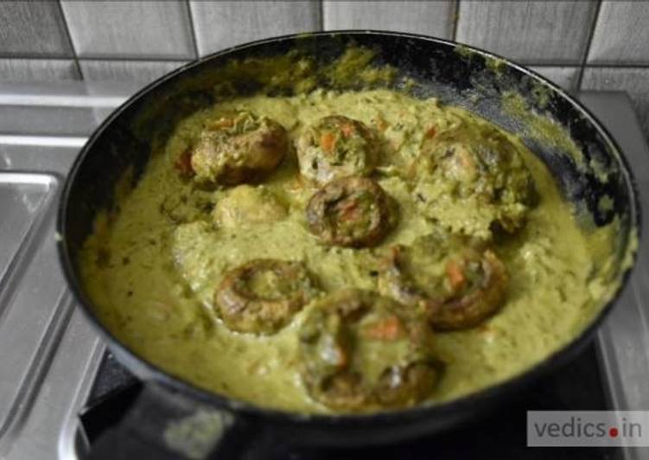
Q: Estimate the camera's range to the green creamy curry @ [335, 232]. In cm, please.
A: 51.6 centimetres
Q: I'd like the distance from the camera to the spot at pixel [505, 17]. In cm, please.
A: 62.1 centimetres
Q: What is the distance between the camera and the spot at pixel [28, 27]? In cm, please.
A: 65.6 centimetres
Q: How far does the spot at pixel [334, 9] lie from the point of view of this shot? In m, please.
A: 0.628 metres
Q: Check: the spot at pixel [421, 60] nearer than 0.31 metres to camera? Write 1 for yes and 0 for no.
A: 0
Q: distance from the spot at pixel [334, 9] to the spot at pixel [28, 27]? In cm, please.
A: 17.5 centimetres
